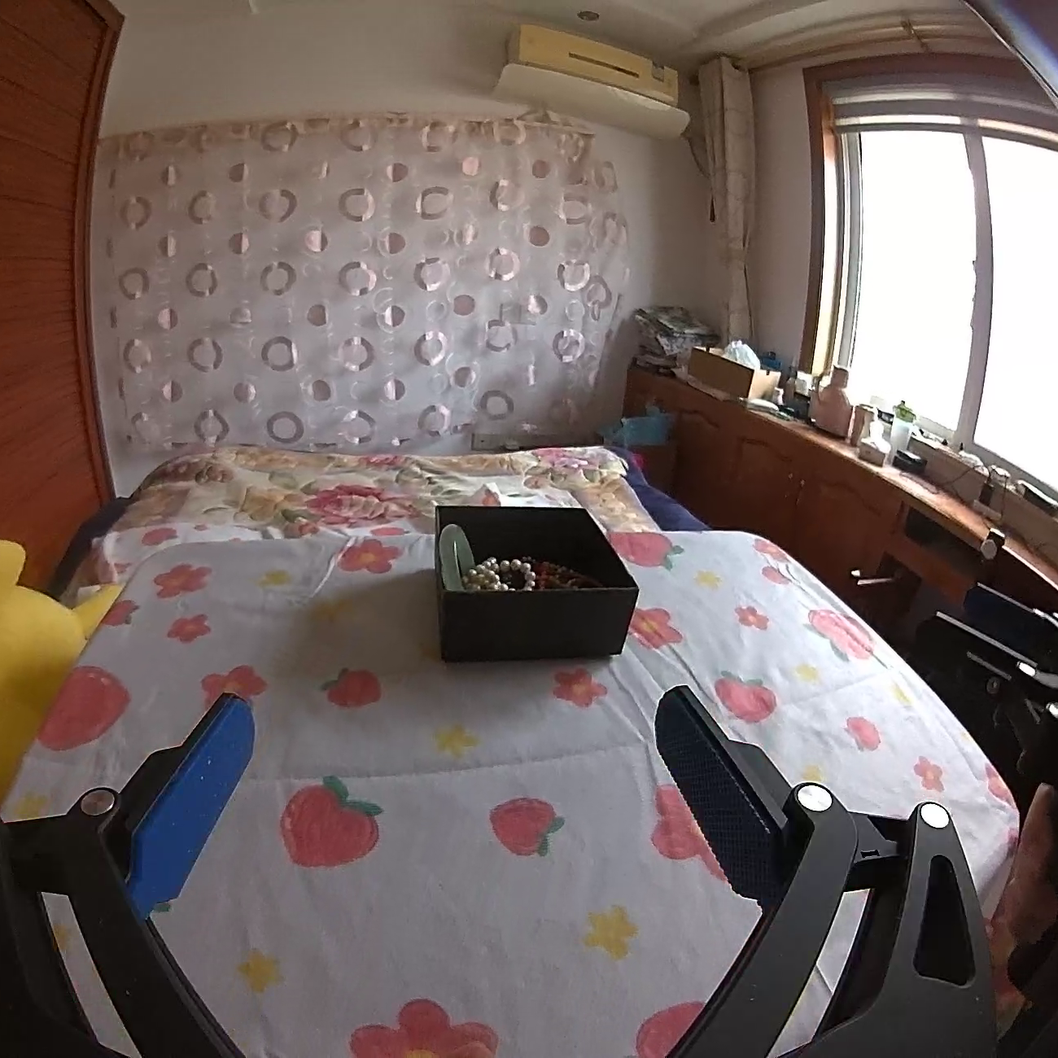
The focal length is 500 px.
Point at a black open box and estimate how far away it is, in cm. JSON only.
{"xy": [535, 615], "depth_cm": 31.1}
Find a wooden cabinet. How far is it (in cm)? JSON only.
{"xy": [864, 489], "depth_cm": 106.3}
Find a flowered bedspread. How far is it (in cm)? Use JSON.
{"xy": [457, 815], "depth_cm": 22.5}
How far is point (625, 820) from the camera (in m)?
0.221
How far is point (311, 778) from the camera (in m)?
0.238
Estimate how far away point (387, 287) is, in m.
1.836
